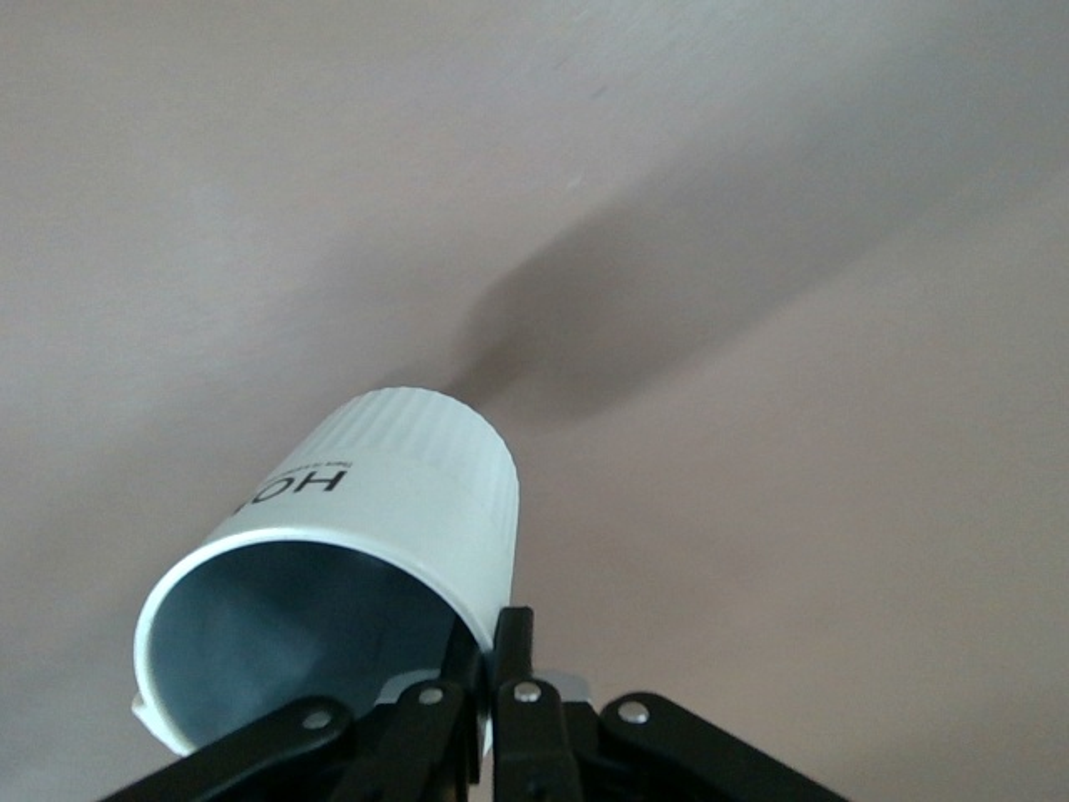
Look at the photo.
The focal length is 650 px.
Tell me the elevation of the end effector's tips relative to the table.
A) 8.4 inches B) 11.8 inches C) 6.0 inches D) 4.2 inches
C

